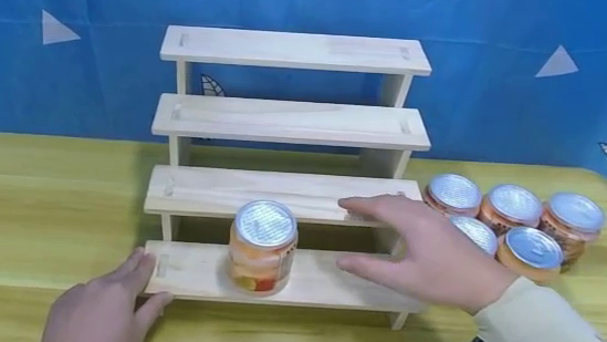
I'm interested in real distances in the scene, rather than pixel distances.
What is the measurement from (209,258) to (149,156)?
241 mm

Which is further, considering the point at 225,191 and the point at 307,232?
the point at 307,232

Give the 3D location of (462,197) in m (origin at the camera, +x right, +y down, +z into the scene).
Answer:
(0.180, 0.031, 0.653)

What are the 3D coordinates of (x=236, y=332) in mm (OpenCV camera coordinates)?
(-71, 183, 585)

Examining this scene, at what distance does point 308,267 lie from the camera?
0.60 metres

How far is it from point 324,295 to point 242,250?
119 millimetres

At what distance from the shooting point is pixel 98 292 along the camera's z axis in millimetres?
485

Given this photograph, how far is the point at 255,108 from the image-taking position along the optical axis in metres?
0.59

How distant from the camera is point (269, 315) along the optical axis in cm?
59.7

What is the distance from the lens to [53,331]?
1.525ft

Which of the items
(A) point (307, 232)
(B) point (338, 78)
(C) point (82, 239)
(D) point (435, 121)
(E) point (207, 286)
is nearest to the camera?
(E) point (207, 286)

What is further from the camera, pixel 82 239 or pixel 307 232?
pixel 307 232

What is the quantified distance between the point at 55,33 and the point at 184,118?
0.23 m

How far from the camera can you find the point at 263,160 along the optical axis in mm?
768

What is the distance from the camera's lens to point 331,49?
597mm

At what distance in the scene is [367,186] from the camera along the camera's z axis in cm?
59.6

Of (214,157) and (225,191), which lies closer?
(225,191)

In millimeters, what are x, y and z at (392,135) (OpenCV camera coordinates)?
(96, -44, 603)

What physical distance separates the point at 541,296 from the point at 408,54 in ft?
0.99

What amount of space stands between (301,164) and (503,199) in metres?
0.25

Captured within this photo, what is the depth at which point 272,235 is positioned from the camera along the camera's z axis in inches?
20.08

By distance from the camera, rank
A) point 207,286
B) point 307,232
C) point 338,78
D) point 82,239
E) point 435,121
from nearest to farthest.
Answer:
point 207,286 < point 82,239 < point 338,78 < point 435,121 < point 307,232

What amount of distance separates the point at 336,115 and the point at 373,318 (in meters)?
0.24
